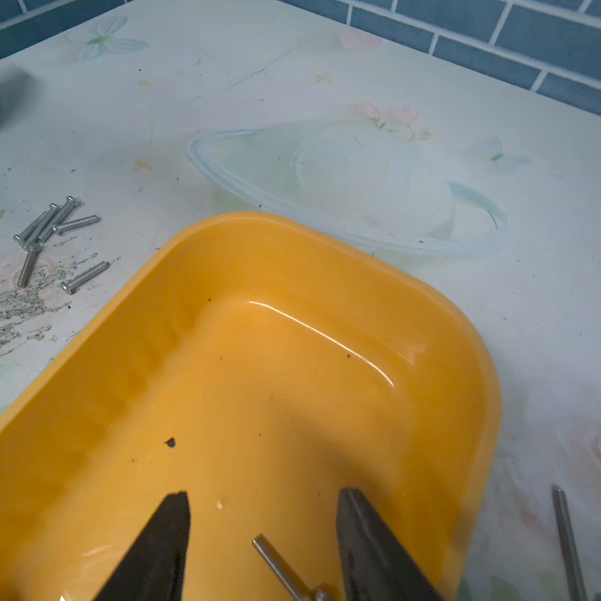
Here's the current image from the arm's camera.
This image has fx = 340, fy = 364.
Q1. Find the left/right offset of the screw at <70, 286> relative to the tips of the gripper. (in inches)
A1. My estimate is 5.3 inches to the left.

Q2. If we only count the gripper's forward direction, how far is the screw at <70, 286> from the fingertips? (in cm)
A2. Around 16.2 centimetres forward.

